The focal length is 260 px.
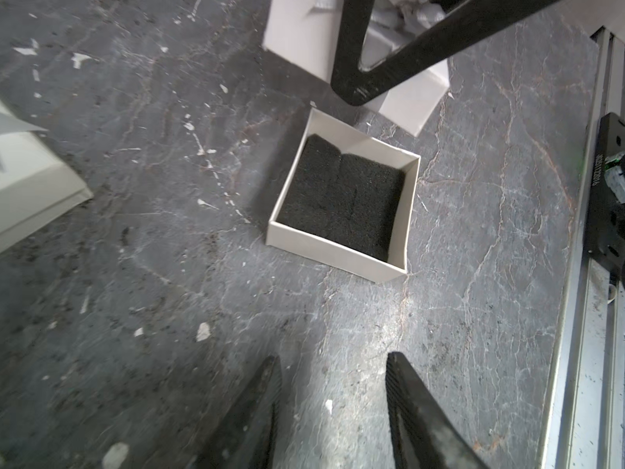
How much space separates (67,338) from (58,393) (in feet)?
0.066

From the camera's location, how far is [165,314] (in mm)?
136

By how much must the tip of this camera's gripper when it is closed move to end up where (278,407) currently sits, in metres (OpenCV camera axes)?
(-0.024, 0.032, 0.036)

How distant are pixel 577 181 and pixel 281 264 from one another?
0.299 meters

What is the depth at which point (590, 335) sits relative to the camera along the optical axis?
7.23 inches

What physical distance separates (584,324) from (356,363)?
18.7 centimetres

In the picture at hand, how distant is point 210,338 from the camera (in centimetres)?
13.7

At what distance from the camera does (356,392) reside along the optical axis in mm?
142

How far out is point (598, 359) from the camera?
179 mm

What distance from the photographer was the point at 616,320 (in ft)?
0.632

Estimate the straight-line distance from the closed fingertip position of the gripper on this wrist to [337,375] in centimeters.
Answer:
5.1

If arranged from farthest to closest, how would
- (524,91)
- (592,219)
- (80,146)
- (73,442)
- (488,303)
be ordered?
1. (524,91)
2. (592,219)
3. (488,303)
4. (80,146)
5. (73,442)

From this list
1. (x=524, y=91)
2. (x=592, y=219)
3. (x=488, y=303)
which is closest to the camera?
(x=488, y=303)

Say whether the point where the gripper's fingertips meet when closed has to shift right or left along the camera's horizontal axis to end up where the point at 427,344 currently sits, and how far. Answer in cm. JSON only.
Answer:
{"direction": "right", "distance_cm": 6.3}

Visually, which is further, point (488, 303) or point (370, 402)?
point (488, 303)

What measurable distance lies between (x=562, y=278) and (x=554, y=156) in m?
0.123

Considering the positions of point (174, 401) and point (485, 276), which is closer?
point (174, 401)

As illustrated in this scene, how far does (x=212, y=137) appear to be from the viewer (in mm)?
170

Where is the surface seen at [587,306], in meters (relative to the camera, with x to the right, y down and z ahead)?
(0.218, 0.053, 0.191)

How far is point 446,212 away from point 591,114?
274mm

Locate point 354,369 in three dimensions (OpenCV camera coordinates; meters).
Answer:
(0.023, 0.069, 0.145)

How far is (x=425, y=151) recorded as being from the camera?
0.205 metres

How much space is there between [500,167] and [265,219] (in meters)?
0.208

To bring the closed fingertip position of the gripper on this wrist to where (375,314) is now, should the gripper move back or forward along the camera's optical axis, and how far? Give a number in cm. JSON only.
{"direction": "forward", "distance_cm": 5.9}

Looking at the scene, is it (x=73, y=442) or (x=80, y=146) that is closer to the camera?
(x=73, y=442)

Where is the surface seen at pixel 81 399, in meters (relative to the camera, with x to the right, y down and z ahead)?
(-0.096, 0.064, 0.121)

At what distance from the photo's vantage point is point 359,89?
0.098m
